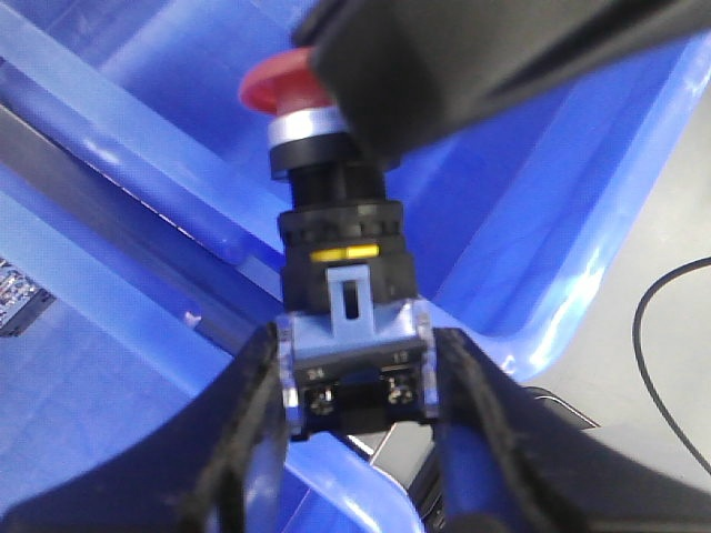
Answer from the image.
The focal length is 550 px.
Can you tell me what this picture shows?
A dark gripper holds a mostly black object with a red end over blue plastic bins, with a grey surface and a thin dark cable off to the right.
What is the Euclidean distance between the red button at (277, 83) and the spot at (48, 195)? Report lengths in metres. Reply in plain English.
Just about 0.127 meters.
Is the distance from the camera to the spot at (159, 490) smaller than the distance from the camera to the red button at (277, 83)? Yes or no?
Yes
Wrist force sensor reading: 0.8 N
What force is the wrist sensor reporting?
The wrist sensor is reporting 0.8 N.
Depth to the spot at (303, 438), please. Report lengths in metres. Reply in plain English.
Its depth is about 0.121 meters.
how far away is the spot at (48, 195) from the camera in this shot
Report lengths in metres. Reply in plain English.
Around 0.199 meters.
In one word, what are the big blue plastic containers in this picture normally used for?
Storage
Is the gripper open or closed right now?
The gripper is closed around an object.
